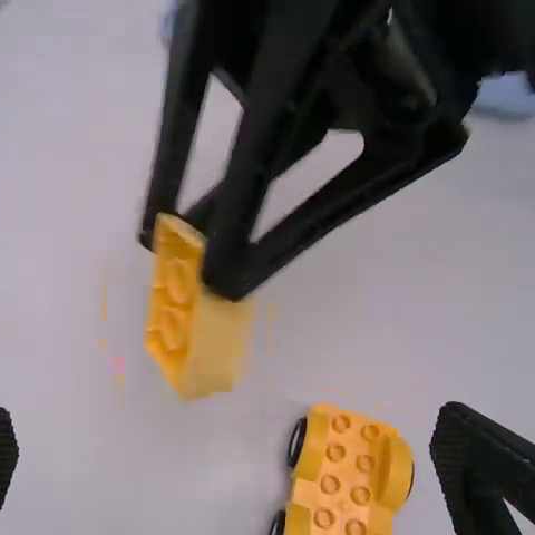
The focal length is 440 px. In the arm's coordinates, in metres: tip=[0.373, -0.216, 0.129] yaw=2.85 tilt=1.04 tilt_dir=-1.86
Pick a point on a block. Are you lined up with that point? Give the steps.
Block: pixel (193, 313)
Where the gripper would land if lowered straight down: (229, 503)
Offset right in the picture ≈ -0.009 m
Offset up in the picture ≈ 0.032 m
Picture right, in the arm's axes = (cos(yaw), sin(yaw)) = (cos(2.85), sin(2.85)) = (-0.958, 0.287)
Picture up, in the arm's axes = (-sin(yaw), cos(yaw)) = (-0.287, -0.958)
Move = offset right × picture right + offset up × picture up = -0.009 × (-0.958, 0.287) + 0.032 × (-0.287, -0.958) = (-0.001, -0.033) m
Goal = tip + move = (0.373, -0.216) + (-0.001, -0.033) = (0.372, -0.249) m
Distance to move = √((-0.001)² + (-0.033)²) = 0.033 m
Lined up (within 0.02 m)? 0.033 ≥ 0.02, so no
